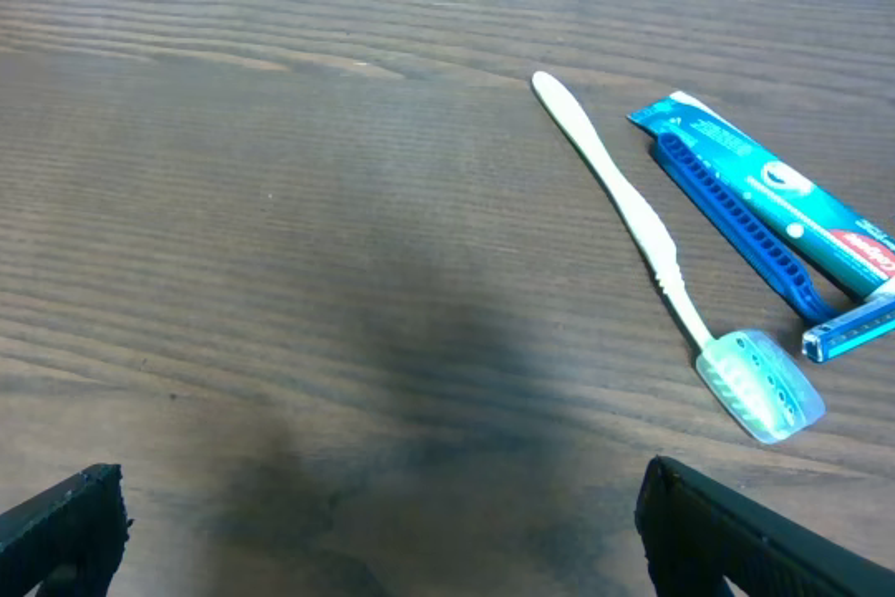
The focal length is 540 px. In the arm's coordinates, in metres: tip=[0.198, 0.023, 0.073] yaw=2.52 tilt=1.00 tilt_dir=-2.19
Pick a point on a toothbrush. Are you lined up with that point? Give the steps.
Toothbrush: at (758, 383)
Going straight down, the gripper lands at: (367, 547)
Error right in the image ≈ 0.130 m
Error up in the image ≈ 0.049 m
Image right, in the arm's axes = (cos(yaw), sin(yaw)) = (cos(2.52), sin(2.52)) = (-0.813, 0.582)
Image up, in the arm's axes = (-sin(yaw), cos(yaw)) = (-0.582, -0.813)
Move = error right * image right + error up * image up = 0.130 * (-0.813, 0.582) + 0.049 * (-0.582, -0.813) = (-0.134, 0.036) m
New position = tip + move = (0.198, 0.023) + (-0.134, 0.036) = (0.064, 0.059) m
Distance to move = sqrt((-0.134)^2 + 0.036^2) = 0.139 m
Lined up (within 0.02 m)? 0.139 >= 0.02, so no
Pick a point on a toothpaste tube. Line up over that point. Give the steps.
Toothpaste tube: at (832, 234)
Going straight down, the gripper lands at: (367, 547)
Error right in the image ≈ 0.177 m
Error up in the image ≈ 0.107 m
Image right, in the arm's axes = (cos(yaw), sin(yaw)) = (cos(2.52), sin(2.52)) = (-0.813, 0.582)
Image up, in the arm's axes = (-sin(yaw), cos(yaw)) = (-0.582, -0.813)
Move = error right * image right + error up * image up = 0.177 * (-0.813, 0.582) + 0.107 * (-0.582, -0.813) = (-0.206, 0.016) m
New position = tip + move = (0.198, 0.023) + (-0.206, 0.016) = (-0.008, 0.039) m
Distance to move = sqrt((-0.206)^2 + 0.016^2) = 0.207 m
Lined up before moving (within 0.02 m)? 0.207 >= 0.02, so no
